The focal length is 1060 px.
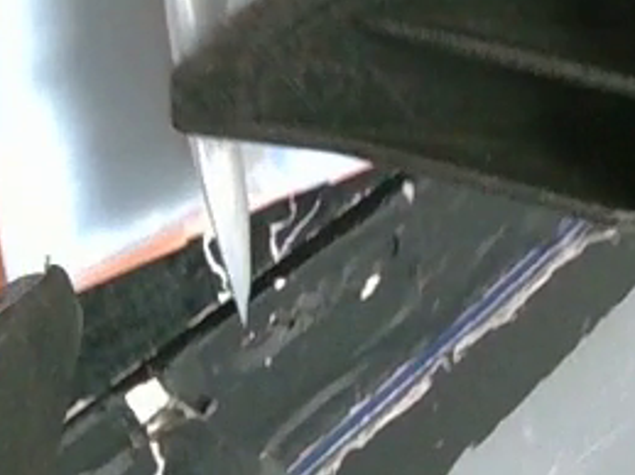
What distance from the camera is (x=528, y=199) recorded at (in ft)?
0.552

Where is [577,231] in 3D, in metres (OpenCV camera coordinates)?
(0.092, -0.002, 0.372)

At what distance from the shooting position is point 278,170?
10.14 inches

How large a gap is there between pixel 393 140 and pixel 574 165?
29 mm

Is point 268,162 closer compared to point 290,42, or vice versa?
point 290,42

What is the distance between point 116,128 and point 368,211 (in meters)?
0.093

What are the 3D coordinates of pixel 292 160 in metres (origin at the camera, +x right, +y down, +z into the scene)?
(-0.006, -0.019, 0.260)

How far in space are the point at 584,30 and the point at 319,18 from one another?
1.57 inches

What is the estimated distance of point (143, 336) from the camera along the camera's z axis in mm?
251

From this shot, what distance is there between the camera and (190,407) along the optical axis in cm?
27.5

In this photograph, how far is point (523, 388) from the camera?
0.385 m

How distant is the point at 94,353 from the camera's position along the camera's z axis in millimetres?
243

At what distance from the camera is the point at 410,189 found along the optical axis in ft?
1.000

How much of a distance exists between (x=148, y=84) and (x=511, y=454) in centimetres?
23.4

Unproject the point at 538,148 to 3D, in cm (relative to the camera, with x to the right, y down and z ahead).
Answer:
(3.5, -1.4, 16.8)

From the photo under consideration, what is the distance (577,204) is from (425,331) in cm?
17.1

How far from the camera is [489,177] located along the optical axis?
0.552 ft

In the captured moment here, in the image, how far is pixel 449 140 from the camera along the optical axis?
170mm

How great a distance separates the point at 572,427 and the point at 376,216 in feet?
0.576
